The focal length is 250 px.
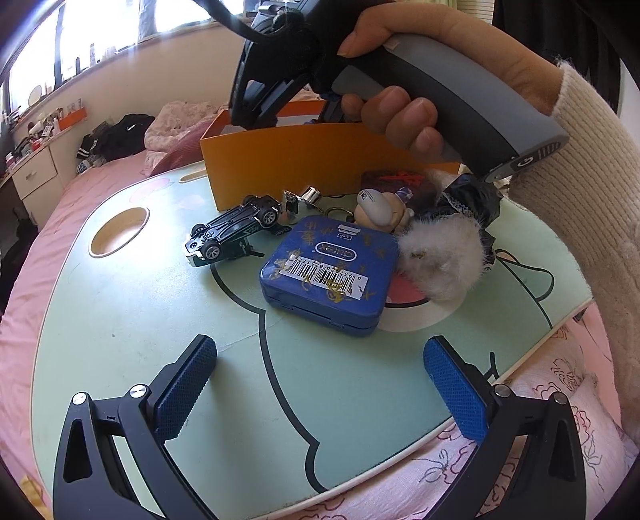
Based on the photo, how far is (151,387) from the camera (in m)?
0.063

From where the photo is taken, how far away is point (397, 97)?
0.271ft

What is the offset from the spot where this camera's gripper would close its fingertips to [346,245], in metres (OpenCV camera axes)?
(0.015, -0.047, 0.004)

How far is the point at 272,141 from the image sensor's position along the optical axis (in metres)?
0.161

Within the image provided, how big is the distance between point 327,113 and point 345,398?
203 millimetres

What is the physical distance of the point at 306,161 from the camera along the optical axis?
17.7 centimetres

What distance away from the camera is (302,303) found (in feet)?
0.390

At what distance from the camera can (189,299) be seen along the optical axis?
135mm

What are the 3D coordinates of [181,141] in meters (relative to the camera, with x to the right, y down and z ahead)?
(-0.200, -0.184, 0.283)

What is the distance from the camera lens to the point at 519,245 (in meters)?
0.175

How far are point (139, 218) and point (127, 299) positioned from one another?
0.370ft

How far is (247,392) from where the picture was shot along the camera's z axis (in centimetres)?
10.0

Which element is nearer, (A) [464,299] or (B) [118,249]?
(A) [464,299]

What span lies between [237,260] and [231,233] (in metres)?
0.023

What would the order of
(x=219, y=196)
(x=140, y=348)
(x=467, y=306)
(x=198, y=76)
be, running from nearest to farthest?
(x=140, y=348)
(x=467, y=306)
(x=219, y=196)
(x=198, y=76)

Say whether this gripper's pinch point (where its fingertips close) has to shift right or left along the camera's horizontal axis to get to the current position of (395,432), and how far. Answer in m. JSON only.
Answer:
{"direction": "right", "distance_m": 0.034}

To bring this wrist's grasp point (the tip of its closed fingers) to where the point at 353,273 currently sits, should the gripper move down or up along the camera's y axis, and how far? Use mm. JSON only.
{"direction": "up", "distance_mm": 32}

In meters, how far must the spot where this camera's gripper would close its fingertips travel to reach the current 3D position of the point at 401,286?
0.057

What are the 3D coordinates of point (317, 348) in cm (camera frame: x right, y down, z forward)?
(-0.1, 4.0, 11.7)

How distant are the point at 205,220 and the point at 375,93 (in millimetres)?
161

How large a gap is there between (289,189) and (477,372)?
179 millimetres

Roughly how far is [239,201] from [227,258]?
0.061 meters

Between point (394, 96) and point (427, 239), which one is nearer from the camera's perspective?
point (394, 96)

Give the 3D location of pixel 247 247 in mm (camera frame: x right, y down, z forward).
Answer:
(-47, -14, 159)

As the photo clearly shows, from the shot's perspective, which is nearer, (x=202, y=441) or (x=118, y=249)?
(x=202, y=441)

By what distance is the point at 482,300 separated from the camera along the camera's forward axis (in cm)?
13.5

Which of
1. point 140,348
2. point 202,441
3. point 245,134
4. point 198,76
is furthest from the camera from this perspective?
point 198,76
